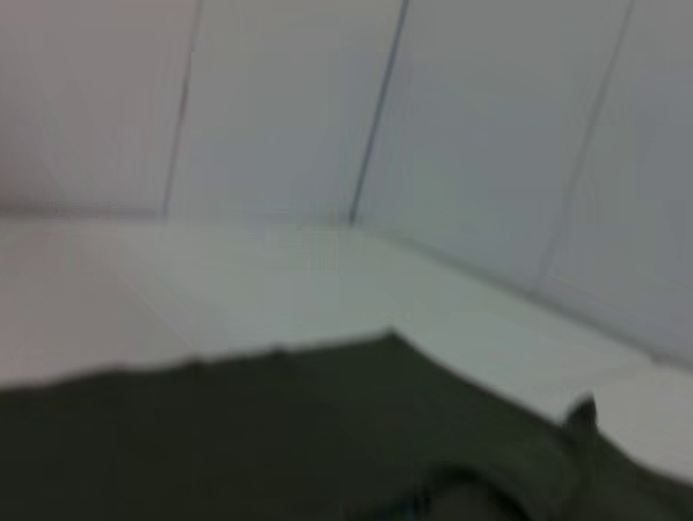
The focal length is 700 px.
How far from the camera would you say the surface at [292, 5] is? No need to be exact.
The camera is 100 centimeters from the surface at [292, 5].

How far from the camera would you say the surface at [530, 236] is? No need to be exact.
The camera is 101 centimeters from the surface at [530, 236].

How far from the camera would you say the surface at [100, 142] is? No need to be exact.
The camera is 90 centimeters from the surface at [100, 142].

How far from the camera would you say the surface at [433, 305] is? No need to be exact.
The camera is 82 centimeters from the surface at [433, 305].

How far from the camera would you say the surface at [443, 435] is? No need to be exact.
The camera is 53 centimeters from the surface at [443, 435].

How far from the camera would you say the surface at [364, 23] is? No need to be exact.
The camera is 110 centimeters from the surface at [364, 23].

